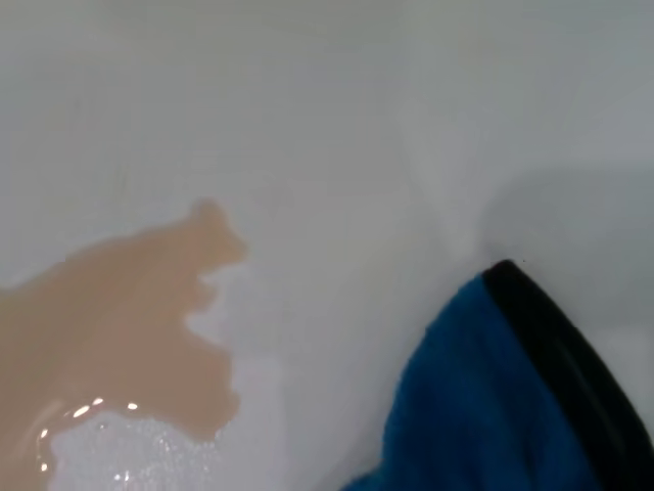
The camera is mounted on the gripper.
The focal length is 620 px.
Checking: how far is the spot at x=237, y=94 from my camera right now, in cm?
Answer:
20
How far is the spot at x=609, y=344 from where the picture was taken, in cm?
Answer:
19
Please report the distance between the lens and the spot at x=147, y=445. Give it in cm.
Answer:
18
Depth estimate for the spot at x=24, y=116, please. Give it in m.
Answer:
0.20
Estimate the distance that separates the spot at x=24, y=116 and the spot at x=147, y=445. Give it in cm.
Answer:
11
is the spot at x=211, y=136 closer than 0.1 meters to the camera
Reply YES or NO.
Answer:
NO.
